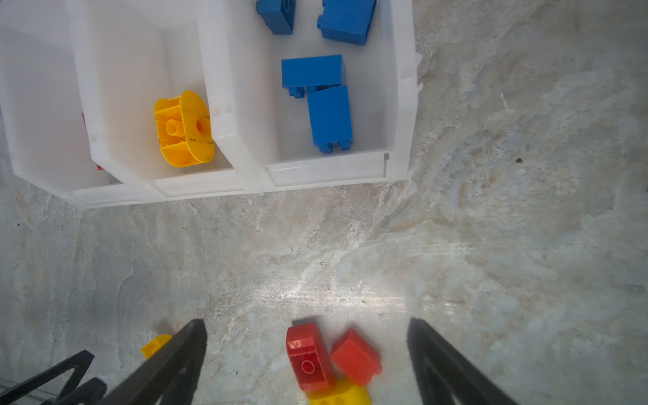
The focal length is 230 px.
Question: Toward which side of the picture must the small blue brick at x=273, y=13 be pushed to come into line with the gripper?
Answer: Right.

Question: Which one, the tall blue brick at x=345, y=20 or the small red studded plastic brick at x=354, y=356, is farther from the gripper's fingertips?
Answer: The tall blue brick.

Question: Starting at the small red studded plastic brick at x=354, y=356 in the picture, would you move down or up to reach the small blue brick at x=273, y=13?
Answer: Up.

